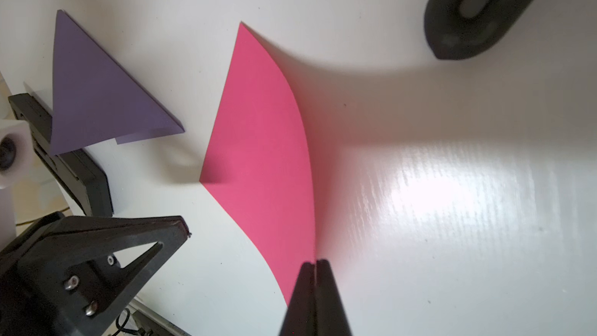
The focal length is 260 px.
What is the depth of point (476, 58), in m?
0.09
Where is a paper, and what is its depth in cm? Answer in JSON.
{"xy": [257, 170], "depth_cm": 17.2}
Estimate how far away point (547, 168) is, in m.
0.09
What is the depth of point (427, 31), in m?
0.09
